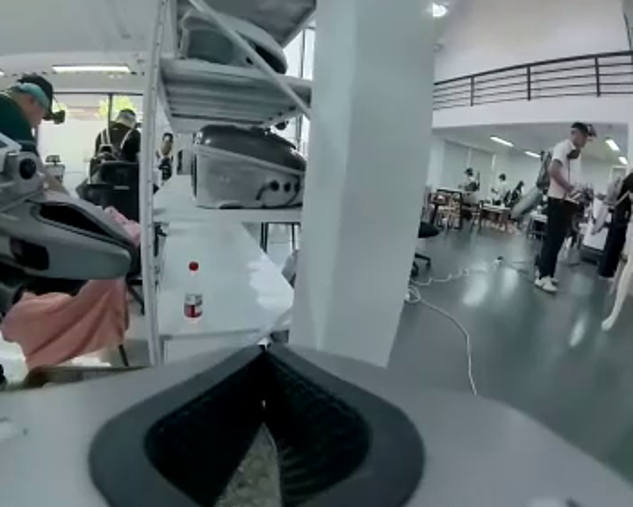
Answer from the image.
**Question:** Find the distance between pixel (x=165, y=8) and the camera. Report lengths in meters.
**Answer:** 0.478

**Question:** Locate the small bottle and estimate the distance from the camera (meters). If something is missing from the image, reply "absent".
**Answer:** (x=193, y=300), 0.881 metres

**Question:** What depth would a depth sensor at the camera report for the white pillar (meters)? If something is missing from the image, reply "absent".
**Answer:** 0.556

